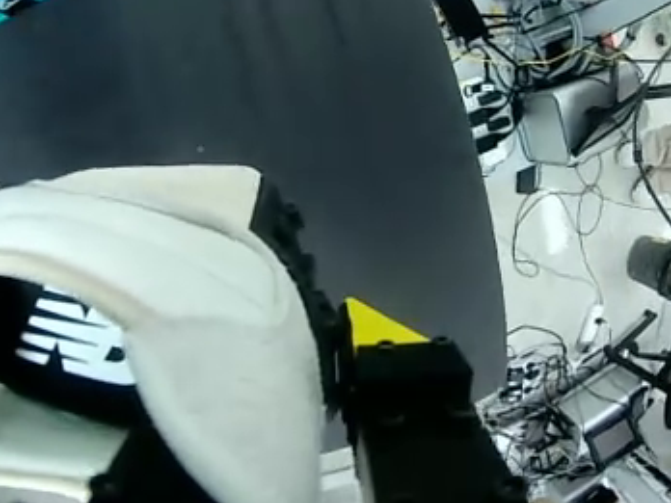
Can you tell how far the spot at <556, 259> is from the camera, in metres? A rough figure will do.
1.48 metres.
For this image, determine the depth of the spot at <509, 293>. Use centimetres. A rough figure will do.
148 centimetres.
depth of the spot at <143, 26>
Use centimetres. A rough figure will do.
42 centimetres.
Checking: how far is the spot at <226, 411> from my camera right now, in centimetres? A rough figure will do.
7 centimetres.
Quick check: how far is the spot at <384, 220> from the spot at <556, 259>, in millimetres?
1258 millimetres.
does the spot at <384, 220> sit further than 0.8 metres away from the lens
No.
